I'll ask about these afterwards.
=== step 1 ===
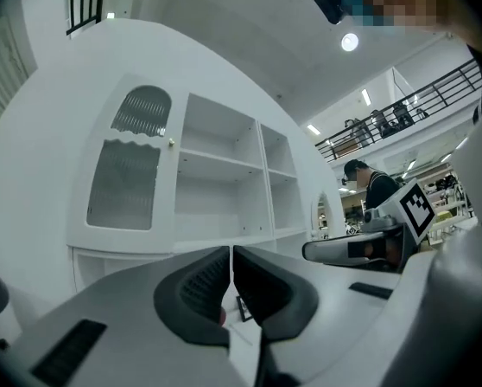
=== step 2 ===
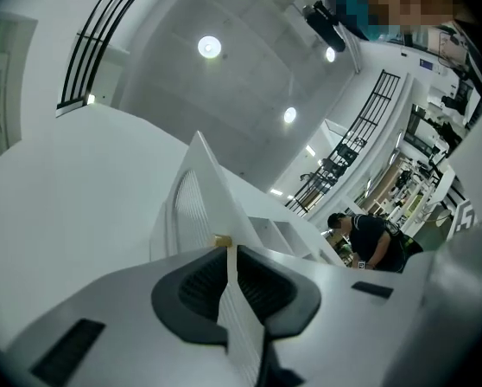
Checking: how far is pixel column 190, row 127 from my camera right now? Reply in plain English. Maybe 350.3cm.
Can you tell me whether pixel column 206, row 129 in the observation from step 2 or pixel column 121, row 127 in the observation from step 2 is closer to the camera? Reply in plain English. Pretty sure it's pixel column 121, row 127 in the observation from step 2.
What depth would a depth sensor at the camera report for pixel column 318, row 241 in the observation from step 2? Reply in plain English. Its depth is about 193.8cm.
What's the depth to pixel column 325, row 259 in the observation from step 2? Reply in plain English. It's 163.6cm away.
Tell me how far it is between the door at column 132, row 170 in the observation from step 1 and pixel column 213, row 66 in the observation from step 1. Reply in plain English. The distance is about 149.9cm.
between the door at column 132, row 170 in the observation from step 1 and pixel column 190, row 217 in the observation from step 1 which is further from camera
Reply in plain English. Pixel column 190, row 217 in the observation from step 1 is further away.
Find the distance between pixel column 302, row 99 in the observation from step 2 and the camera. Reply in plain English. Roughly 388.6cm.
